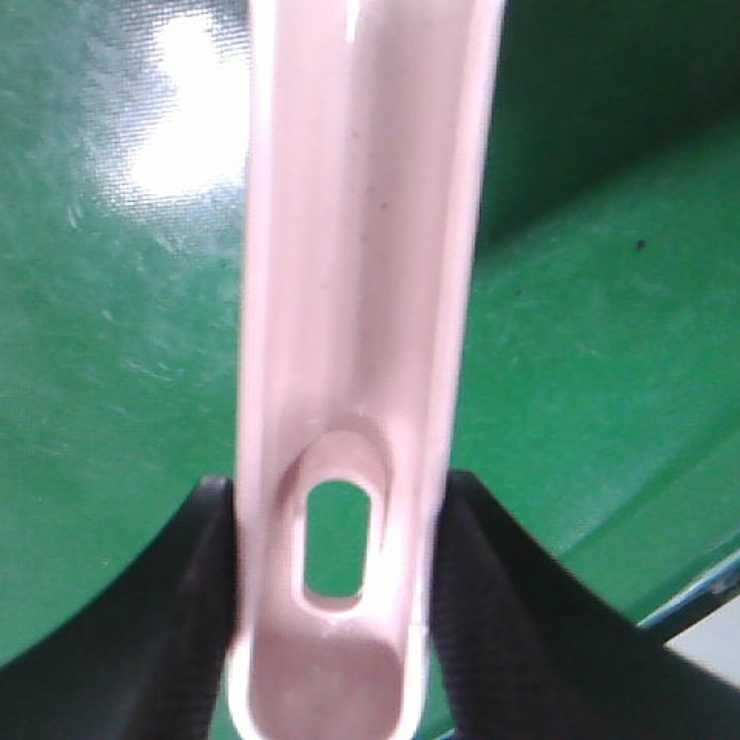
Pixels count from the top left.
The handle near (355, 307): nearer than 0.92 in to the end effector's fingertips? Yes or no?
No

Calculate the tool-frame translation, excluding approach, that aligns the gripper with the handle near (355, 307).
Right by 0.1 in, then up by 1.3 in

